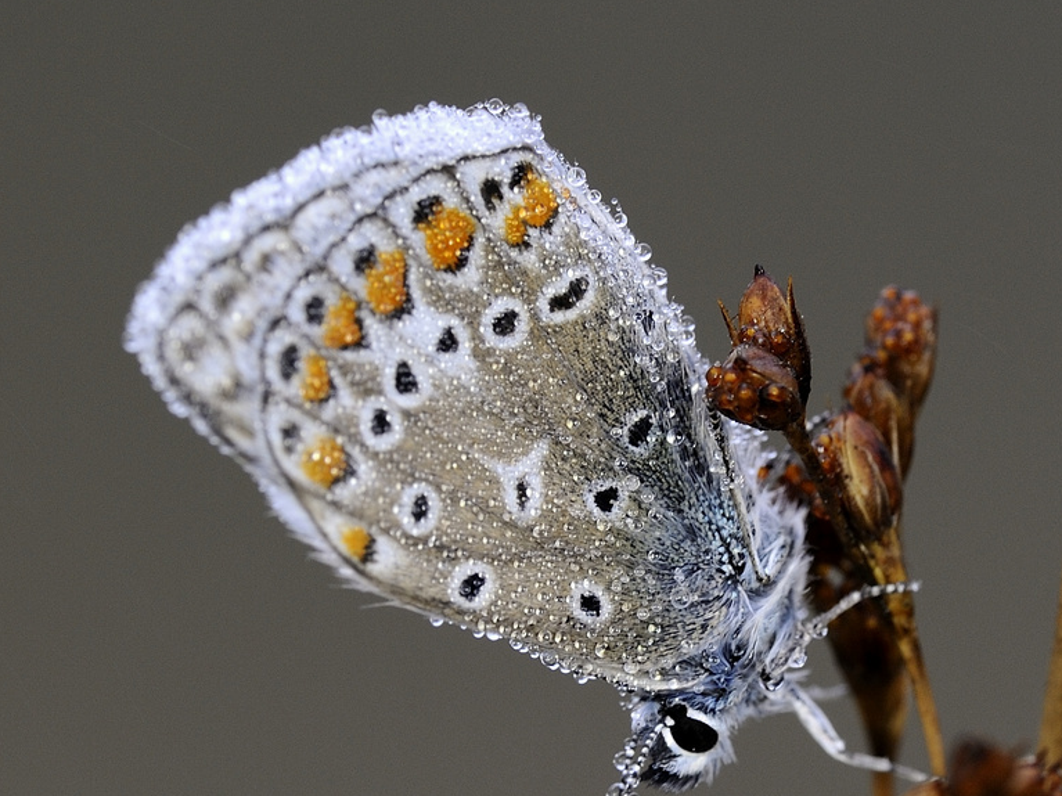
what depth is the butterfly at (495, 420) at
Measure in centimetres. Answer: about 6.0 centimetres
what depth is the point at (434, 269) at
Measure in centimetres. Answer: about 5.8 centimetres
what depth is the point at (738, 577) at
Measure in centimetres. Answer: about 6.2 centimetres
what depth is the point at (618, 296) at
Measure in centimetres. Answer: about 5.9 centimetres
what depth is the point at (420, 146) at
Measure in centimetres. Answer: about 5.7 centimetres
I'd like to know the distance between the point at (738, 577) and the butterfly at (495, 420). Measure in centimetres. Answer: about 0.8 centimetres
